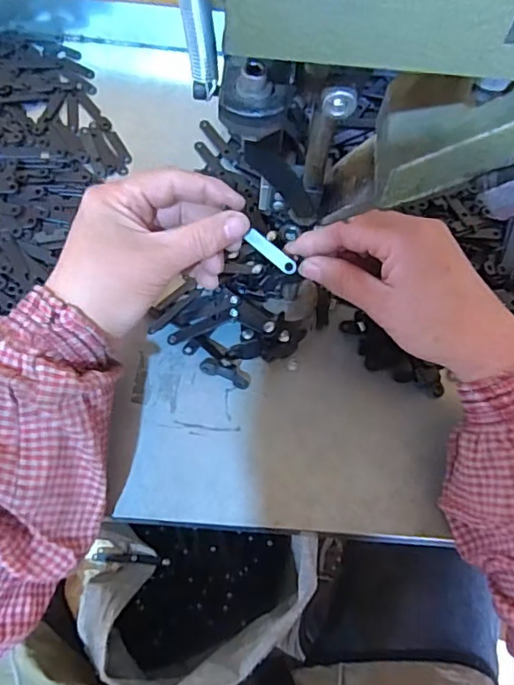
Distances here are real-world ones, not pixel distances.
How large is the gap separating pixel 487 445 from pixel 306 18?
0.755ft

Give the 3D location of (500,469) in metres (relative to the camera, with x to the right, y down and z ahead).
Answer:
(0.126, 0.066, 0.287)

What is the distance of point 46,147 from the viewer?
0.43m

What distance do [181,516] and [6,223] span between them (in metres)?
0.24

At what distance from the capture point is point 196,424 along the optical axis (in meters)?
0.36

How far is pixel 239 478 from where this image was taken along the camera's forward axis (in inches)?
13.48

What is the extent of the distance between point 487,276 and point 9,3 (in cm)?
45.3

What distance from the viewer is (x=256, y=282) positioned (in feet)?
1.23

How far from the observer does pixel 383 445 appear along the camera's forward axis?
0.36 meters

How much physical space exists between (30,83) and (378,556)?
0.54 m

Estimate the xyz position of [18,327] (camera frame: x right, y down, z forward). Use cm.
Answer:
(-12.3, -0.8, 28.6)

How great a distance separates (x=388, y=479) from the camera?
1.141 ft

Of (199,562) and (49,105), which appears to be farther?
(199,562)

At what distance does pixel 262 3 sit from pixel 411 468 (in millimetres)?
281

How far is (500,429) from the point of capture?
292 millimetres

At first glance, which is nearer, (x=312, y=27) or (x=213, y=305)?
(x=312, y=27)

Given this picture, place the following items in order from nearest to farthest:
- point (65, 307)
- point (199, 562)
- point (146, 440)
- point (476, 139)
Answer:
1. point (476, 139)
2. point (65, 307)
3. point (146, 440)
4. point (199, 562)

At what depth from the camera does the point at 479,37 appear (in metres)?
0.16

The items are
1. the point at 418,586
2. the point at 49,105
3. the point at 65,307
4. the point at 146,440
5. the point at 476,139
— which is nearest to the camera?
the point at 476,139

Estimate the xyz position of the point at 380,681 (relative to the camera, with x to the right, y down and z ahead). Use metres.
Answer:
(0.104, 0.288, 0.468)

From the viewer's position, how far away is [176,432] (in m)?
0.35

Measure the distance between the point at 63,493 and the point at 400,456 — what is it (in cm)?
20.5

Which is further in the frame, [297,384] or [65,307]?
[297,384]
